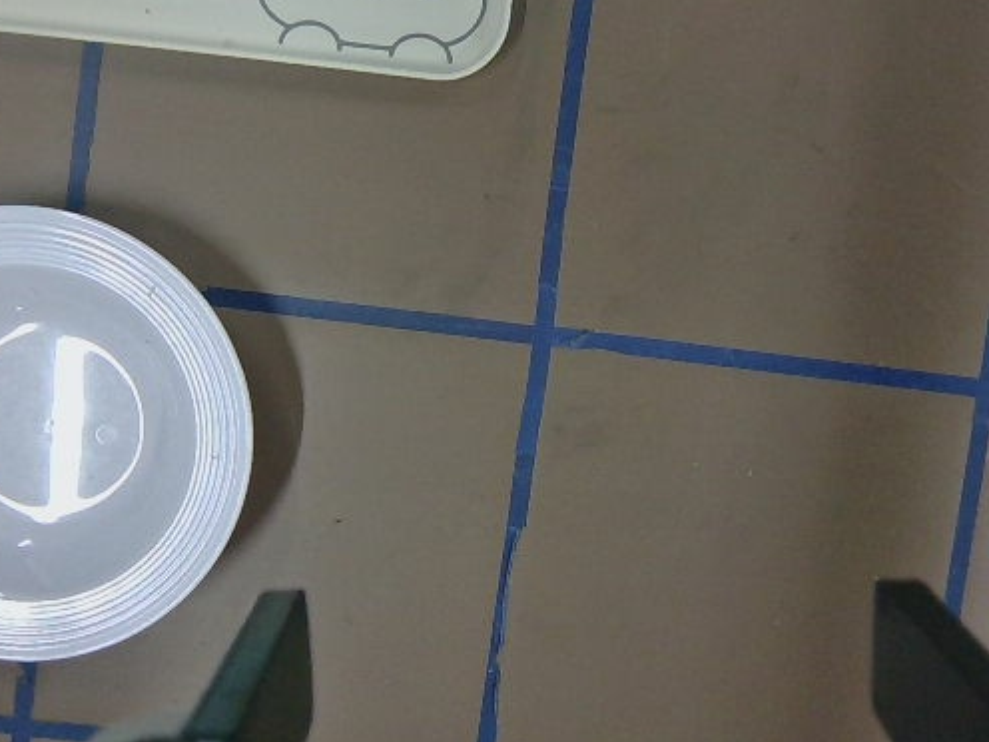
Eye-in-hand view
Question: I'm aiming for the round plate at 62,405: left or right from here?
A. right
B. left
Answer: B

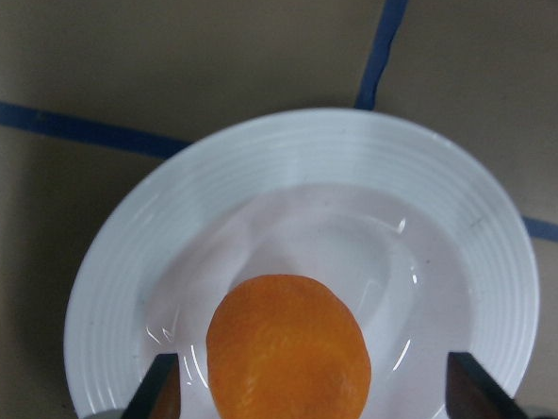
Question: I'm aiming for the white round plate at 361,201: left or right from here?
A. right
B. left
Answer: A

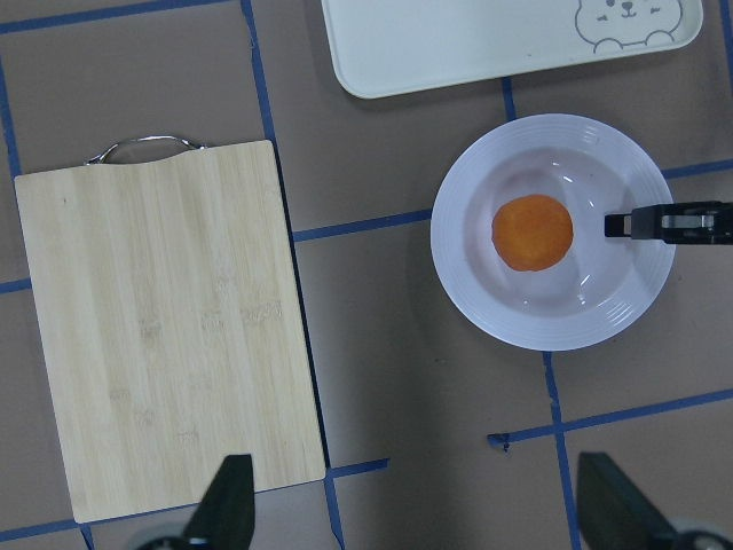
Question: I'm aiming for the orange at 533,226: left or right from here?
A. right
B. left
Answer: A

